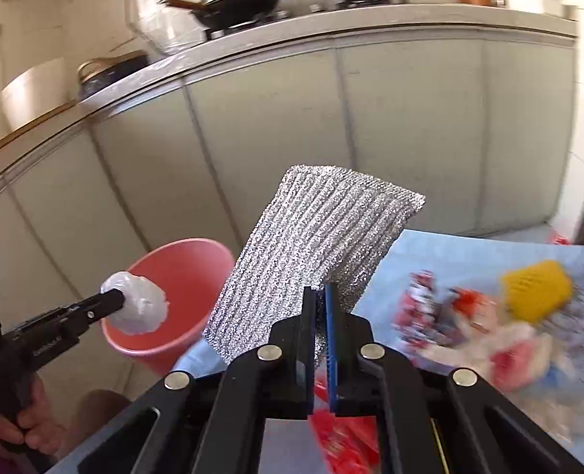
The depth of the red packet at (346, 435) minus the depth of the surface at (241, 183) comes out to -67.5 cm.
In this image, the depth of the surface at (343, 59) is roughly 61.4 cm.
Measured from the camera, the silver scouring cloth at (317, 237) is 14.5 cm away.
